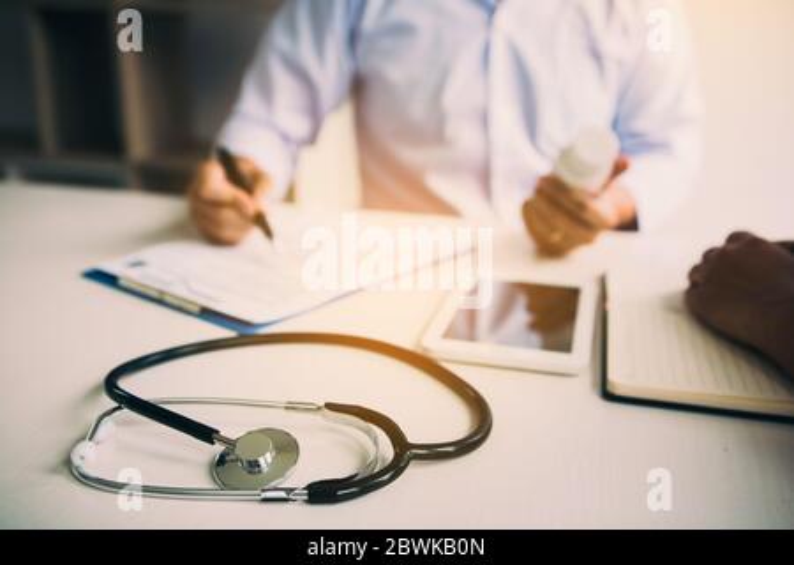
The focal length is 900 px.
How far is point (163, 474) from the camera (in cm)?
58.6
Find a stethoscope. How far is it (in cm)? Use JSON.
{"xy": [279, 445], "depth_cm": 60.5}
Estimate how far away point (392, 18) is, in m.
1.19
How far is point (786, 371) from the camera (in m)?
0.69
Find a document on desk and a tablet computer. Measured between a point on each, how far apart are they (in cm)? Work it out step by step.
Document on desk: at (253, 271), depth ~ 87.7 cm
Tablet computer: at (517, 325), depth ~ 76.9 cm
Difference in the image plane ~ 24.8 cm
Depth difference = 87.7 - 76.9 = 10.8 cm
Total distance = sqrt(difference in the image plane**2 + depth difference**2) = sqrt(24.8**2 + 10.8**2) = 27.0 cm
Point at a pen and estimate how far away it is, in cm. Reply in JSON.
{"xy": [244, 186], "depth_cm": 98.2}
